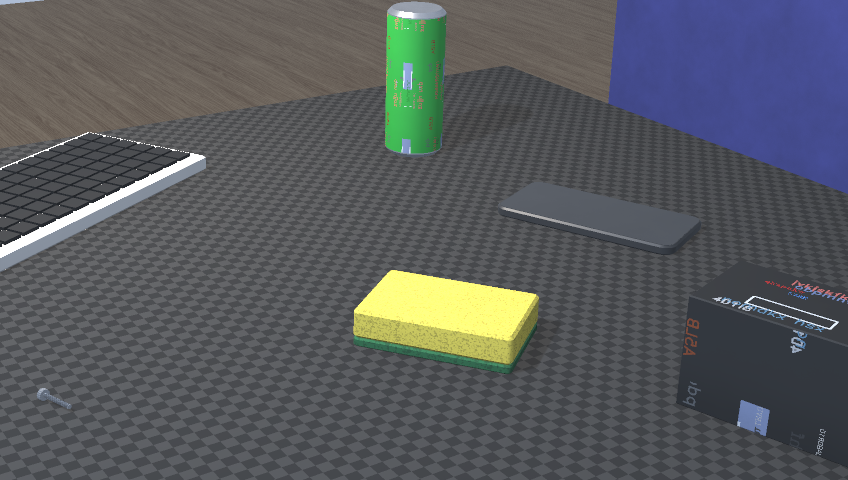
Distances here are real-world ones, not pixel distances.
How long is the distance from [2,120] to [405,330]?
3.15m

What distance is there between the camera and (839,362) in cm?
68.2

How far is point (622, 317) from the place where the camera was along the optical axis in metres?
0.86

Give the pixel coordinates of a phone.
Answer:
[601,217]

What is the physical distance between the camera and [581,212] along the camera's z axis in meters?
1.02

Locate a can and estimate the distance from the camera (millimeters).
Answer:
(415, 78), 1121 millimeters

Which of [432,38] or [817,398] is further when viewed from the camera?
[432,38]

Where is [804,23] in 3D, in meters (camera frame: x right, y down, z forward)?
(0.399, -0.227, 1.317)

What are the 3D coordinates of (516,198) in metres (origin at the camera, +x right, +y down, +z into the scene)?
(0.077, -0.034, 1.042)

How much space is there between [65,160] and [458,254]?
361mm

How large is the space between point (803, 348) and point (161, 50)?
13.073 ft

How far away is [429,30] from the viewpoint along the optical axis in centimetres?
110.6

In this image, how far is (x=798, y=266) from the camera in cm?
95.0

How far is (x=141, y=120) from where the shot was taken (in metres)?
3.71

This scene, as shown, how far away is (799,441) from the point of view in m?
0.71

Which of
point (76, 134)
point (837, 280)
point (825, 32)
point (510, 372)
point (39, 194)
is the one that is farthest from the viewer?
point (76, 134)

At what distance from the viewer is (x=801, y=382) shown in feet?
2.29

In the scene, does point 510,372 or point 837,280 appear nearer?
point 510,372

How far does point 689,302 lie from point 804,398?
83 mm
